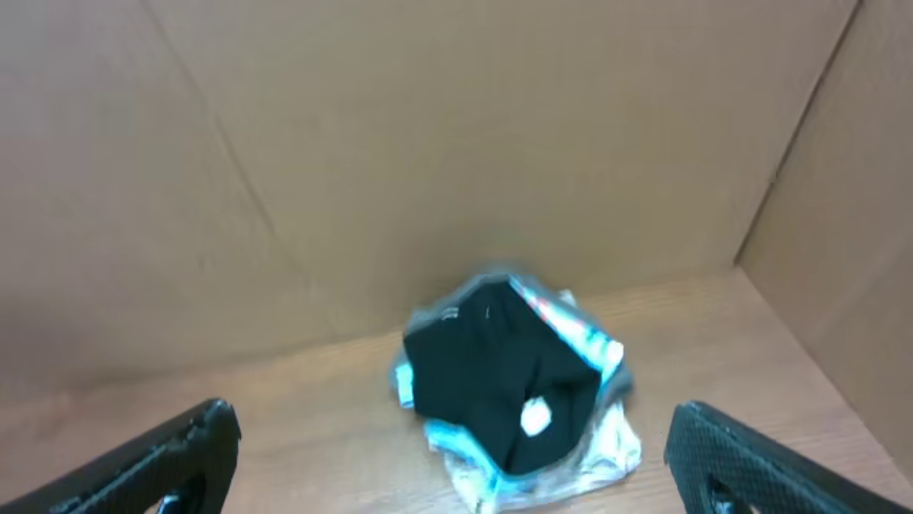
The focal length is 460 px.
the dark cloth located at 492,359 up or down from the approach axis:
down
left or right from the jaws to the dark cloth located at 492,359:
right
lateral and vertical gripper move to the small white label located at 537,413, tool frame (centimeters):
right by 8.8, down by 28.8
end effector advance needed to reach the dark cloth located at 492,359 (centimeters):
35.4
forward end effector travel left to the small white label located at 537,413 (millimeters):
309
